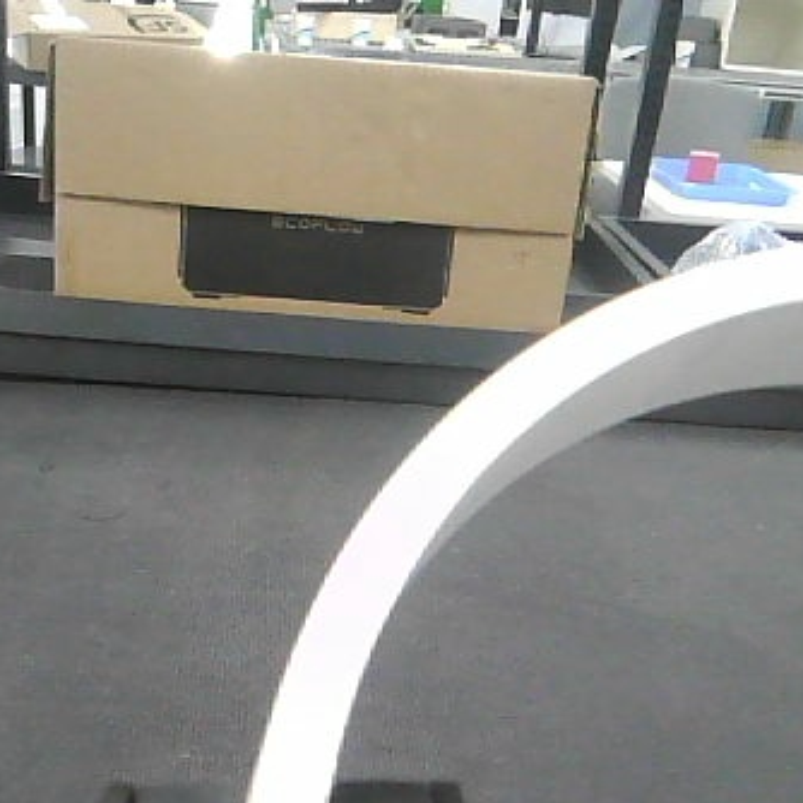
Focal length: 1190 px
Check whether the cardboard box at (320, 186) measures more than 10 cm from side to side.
yep
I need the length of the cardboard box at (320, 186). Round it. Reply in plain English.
About 45 cm, I think.
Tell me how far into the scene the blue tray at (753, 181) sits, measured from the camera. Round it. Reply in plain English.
The depth is 239 cm.
